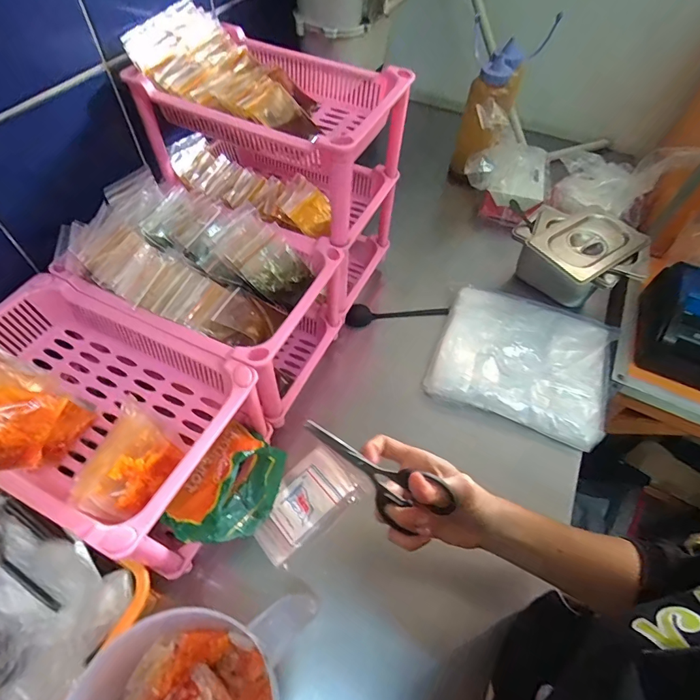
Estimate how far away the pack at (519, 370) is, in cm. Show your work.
Edges: (441, 333), (608, 394)
True size parallel to the image plane ~ 28.2 cm
Apparent size = sqrt((608 - 441)**2 + (394 - 333)**2) = 178 px
Focal length ~ 410 px
Distance = focal length * true size / apparent size = 410 * 28.2 / 178 = 65.0 cm
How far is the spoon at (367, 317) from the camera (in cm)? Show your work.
Edges: (346, 315), (447, 315)
True size parallel to the image plane ~ 17.5 cm
Apparent size = 447 - 346 = 101 px
Distance = focal length * true size / apparent size = 410 * 17.5 / 101 = 71.0 cm
